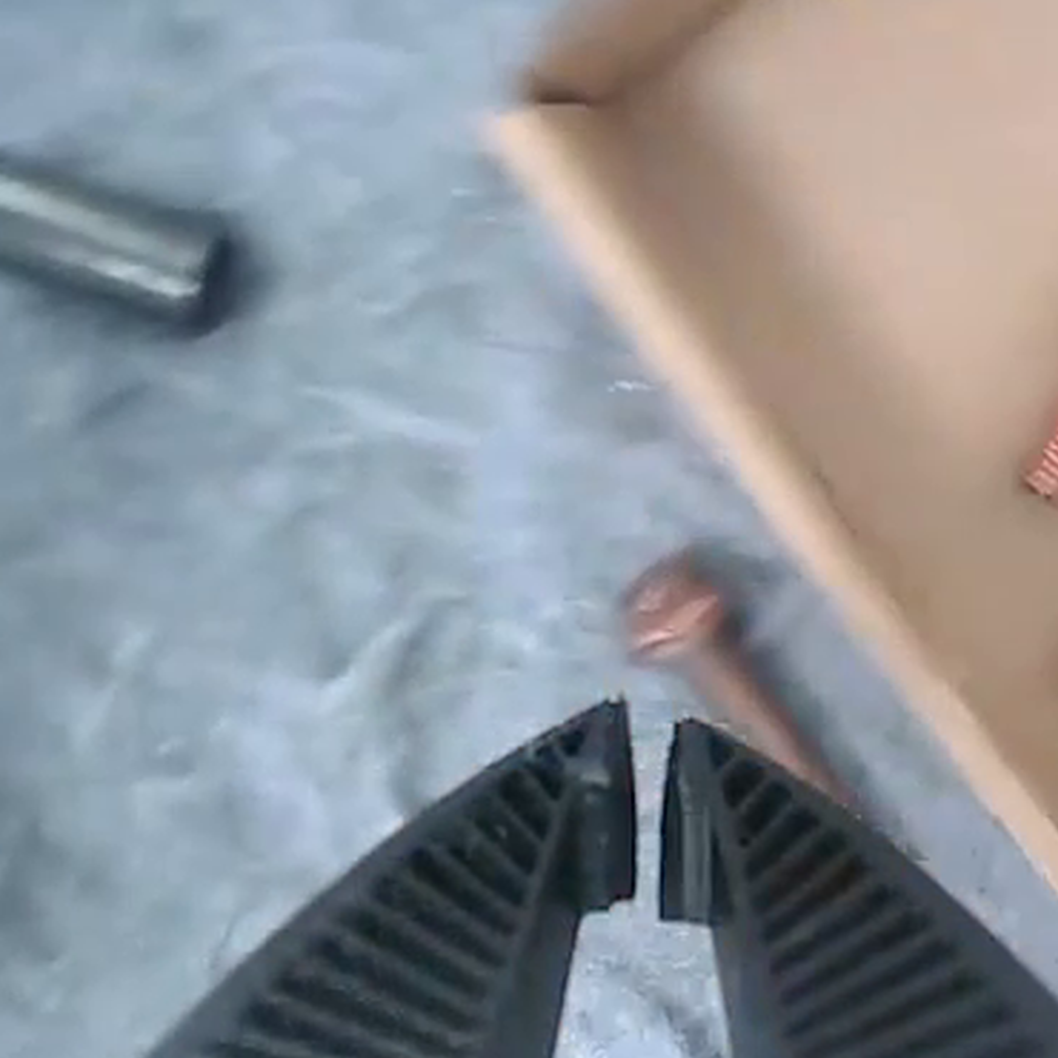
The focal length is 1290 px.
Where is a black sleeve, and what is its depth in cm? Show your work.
Location: (95, 241)
Opposite edges: (75, 290), (106, 186)
Size in the image = sqrt((106 - 75)^2 + (290 - 186)^2) = 109 px
Real size ≈ 1.7 cm
Depth = focal length * real size / size in the image = 1290 * 1.7 / 109 = 20.1 cm
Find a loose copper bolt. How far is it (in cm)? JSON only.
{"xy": [687, 636], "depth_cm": 21.3}
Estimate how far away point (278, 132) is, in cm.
20.1
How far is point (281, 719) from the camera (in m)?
0.222
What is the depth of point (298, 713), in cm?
22.2
